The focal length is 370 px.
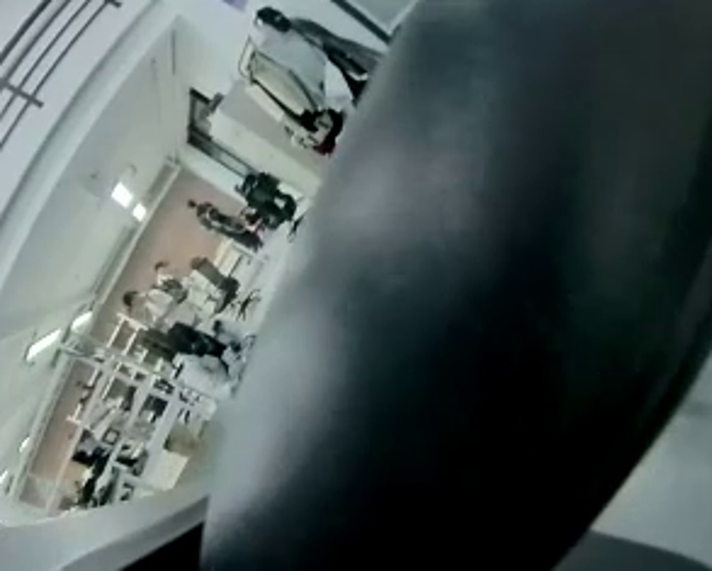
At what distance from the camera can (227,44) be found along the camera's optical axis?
3223 millimetres

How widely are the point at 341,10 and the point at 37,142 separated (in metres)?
2.866

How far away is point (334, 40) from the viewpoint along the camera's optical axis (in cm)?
246.9

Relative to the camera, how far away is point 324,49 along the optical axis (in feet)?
8.305

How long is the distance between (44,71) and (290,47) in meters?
2.577

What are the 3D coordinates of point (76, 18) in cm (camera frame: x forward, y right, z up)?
(266.5, -275.7, 283.6)

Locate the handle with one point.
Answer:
(555, 234)

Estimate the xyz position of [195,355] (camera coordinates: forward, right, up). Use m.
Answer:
(2.188, -1.021, -0.454)

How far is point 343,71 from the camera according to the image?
259.3 centimetres

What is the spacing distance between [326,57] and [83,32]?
8.721 ft

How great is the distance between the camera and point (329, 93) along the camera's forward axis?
276.7 cm

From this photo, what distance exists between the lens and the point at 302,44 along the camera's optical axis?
2550mm

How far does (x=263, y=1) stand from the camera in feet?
8.175

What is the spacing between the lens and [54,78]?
2659 mm
